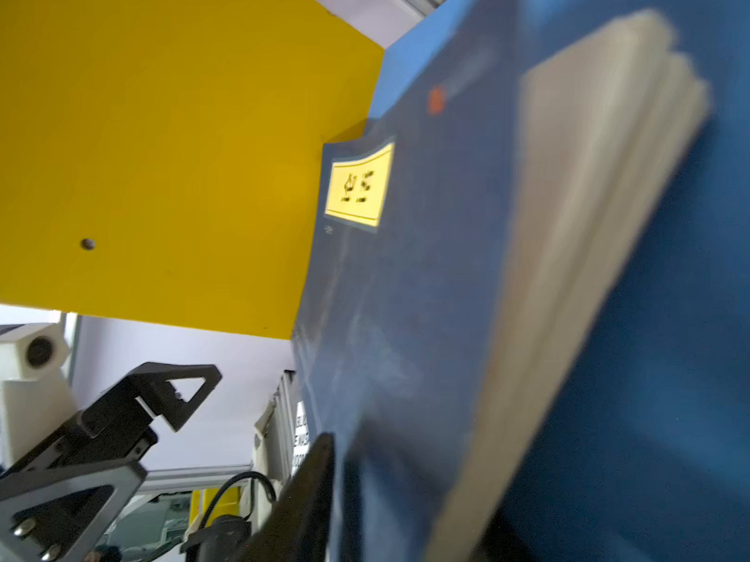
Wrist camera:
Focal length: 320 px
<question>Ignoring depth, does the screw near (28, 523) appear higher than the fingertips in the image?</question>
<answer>no</answer>
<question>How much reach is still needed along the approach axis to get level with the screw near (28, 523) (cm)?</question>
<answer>4.2 cm</answer>
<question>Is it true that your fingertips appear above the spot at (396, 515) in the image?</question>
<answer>yes</answer>
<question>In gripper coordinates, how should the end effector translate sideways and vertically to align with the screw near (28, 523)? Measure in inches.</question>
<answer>left by 8.0 in, down by 4.6 in</answer>
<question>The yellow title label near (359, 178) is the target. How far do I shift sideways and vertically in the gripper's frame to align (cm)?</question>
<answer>left by 0.9 cm, up by 5.6 cm</answer>
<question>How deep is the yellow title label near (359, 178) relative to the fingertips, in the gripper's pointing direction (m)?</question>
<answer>0.093 m</answer>
